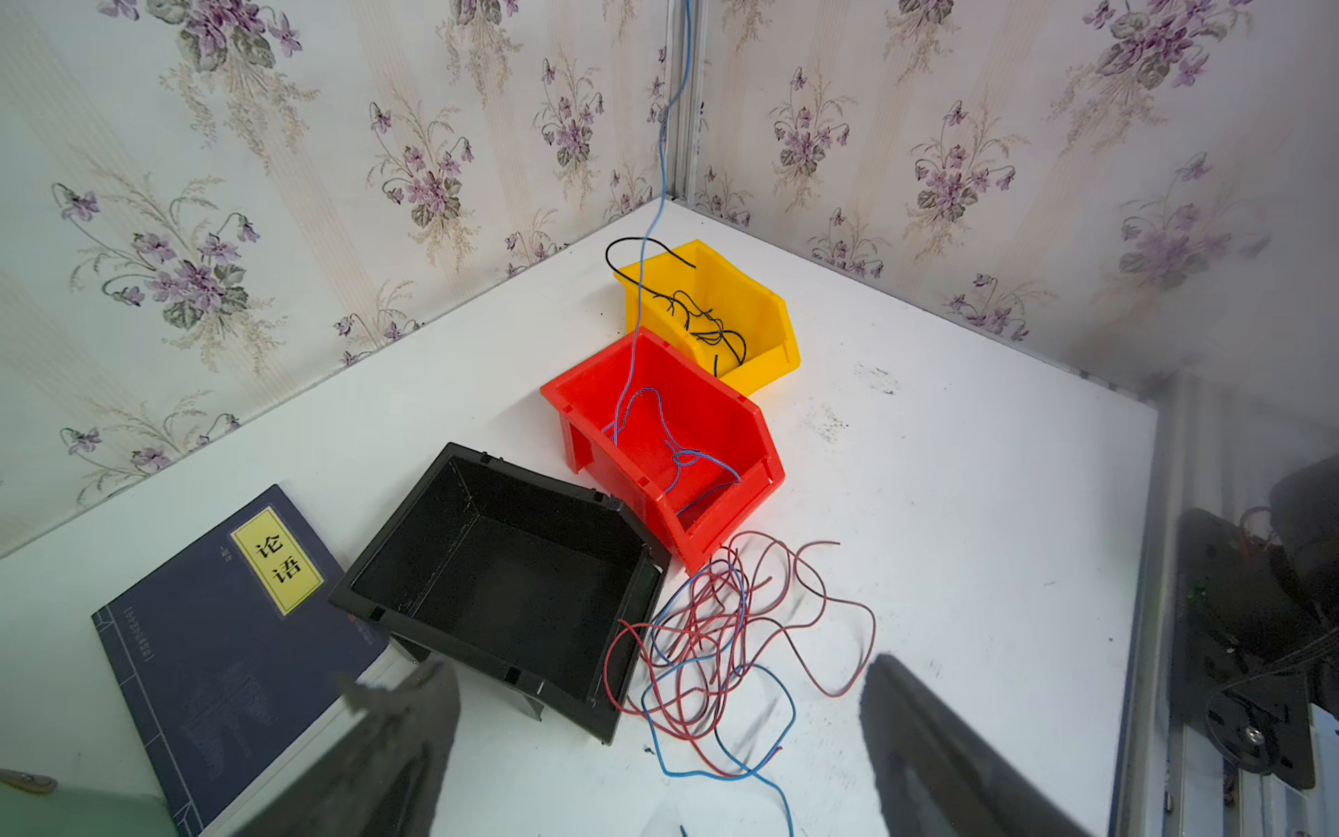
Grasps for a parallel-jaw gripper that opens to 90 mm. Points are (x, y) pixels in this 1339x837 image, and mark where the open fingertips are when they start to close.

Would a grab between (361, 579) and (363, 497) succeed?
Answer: No

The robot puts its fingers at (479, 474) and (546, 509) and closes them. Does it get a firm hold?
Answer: No

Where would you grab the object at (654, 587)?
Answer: [[453, 685], [476, 640]]

